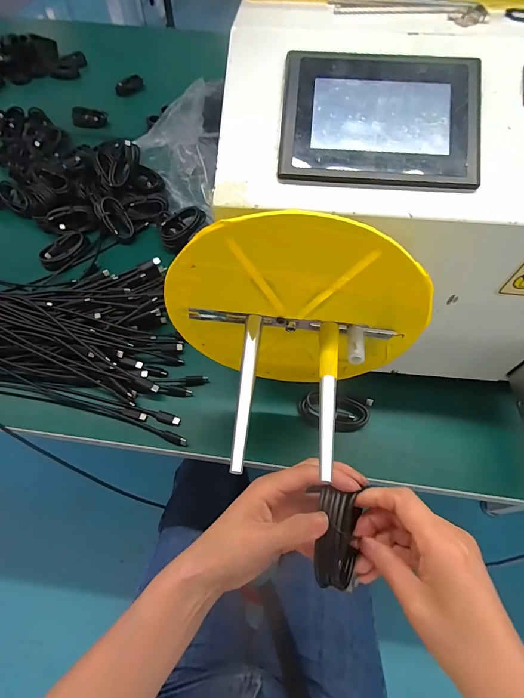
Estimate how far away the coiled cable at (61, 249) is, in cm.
52.6
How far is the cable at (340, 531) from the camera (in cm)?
25.3
